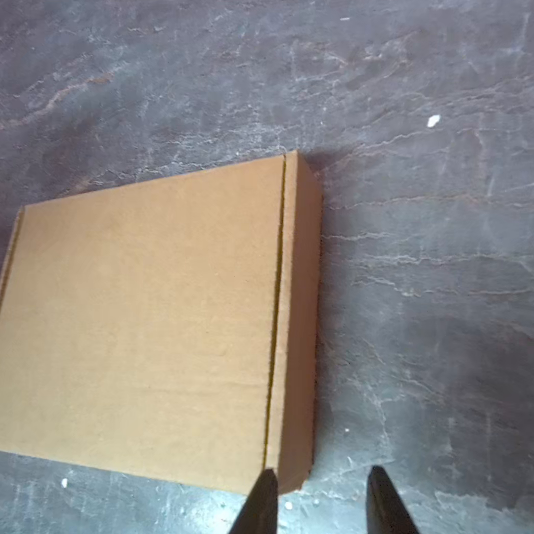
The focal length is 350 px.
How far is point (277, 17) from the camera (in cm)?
24.7
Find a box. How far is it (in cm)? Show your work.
Pixel: (147, 368)
Opposite edges: (137, 474), (148, 181)
Size in pixels = √((148 − 137)² + (474 − 181)²) = 293 px
Physical size ≈ 14.1 cm
Depth = focal length × physical size ÷ size in pixels = 350 × 14.1 ÷ 293 = 16.8 cm
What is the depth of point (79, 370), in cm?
18.0
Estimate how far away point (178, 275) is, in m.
0.17
